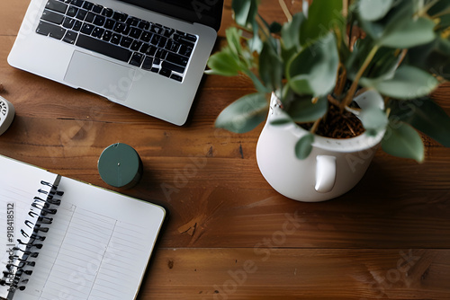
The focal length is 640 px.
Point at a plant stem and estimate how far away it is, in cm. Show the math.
Pixel: (358, 78)
Opposite edges: (341, 110), (376, 45)
Apparent size = sqrt((376 - 341)**2 + (110 - 45)**2) = 74 px
Physical size ~ 9.8 cm
Distance from the camera = focal length * physical size / apparent size = 640 * 9.8 / 74 = 84.8 cm
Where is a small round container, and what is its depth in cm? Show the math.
Pixel: (120, 166)
Opposite edges: (105, 148), (135, 184)
Apparent size = sqrt((135 - 105)**2 + (184 - 148)**2) = 47 px
Physical size ~ 7.7 cm
Distance from the camera = focal length * physical size / apparent size = 640 * 7.7 / 47 = 104.9 cm
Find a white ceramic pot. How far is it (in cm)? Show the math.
Pixel: (320, 163)
Opposite edges: (257, 162), (373, 154)
Apparent size = sqrt((373 - 257)**2 + (162 - 154)**2) = 116 px
Physical size ~ 16.9 cm
Distance from the camera = focal length * physical size / apparent size = 640 * 16.9 / 116 = 93.2 cm
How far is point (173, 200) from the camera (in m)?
1.091
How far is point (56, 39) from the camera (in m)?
1.149
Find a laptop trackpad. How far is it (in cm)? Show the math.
Pixel: (99, 75)
Opposite edges: (68, 66), (130, 86)
Apparent size = sqrt((130 - 68)**2 + (86 - 66)**2) = 65 px
Physical size ~ 11.5 cm
Distance from the camera = focal length * physical size / apparent size = 640 * 11.5 / 65 = 113.2 cm
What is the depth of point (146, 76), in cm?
111.6
